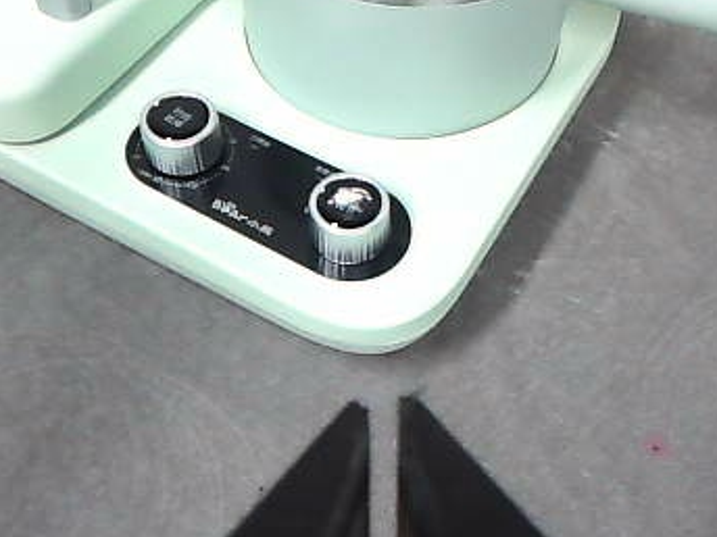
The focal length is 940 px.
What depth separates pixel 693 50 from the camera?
1.718ft

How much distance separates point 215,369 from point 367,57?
0.15 m

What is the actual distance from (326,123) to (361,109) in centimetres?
2.3

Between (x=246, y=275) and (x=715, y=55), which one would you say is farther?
(x=715, y=55)

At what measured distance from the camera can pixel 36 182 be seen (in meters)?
0.41

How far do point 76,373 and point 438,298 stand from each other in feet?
0.53

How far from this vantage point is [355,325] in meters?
0.37

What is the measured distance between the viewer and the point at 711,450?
395 mm

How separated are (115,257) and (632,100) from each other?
0.925ft

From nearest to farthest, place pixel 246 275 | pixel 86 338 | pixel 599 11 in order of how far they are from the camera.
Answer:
pixel 246 275 < pixel 86 338 < pixel 599 11

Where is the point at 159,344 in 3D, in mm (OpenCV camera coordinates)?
(-88, 33, 421)

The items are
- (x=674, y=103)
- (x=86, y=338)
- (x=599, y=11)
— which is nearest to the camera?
(x=86, y=338)

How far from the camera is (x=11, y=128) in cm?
40.0

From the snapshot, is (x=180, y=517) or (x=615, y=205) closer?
(x=180, y=517)

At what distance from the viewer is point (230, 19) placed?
45.5 cm

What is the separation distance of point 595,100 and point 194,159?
22.9 cm

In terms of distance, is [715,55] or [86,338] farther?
[715,55]

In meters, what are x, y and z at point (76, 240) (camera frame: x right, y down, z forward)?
(-0.134, -0.014, 0.451)

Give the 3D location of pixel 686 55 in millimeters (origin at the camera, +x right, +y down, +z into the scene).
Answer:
(185, -121, 521)

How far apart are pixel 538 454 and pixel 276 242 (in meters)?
0.14

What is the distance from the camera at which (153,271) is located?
441mm

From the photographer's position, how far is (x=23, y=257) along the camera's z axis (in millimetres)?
445

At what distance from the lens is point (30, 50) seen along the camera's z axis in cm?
39.7
